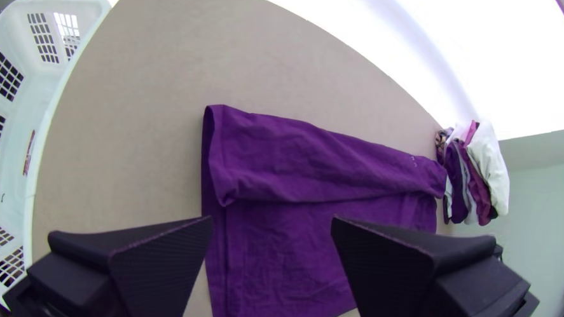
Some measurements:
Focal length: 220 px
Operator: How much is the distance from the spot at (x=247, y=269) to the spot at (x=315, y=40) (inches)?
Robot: 16.4 inches
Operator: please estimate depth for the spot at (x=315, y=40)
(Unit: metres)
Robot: 0.388 metres
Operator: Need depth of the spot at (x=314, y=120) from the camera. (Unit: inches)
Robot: 13.9 inches
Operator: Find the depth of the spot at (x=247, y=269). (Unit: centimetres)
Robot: 26.0 centimetres
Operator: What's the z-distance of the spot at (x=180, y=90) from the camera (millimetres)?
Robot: 256 millimetres
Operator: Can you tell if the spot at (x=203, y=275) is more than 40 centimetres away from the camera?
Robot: No
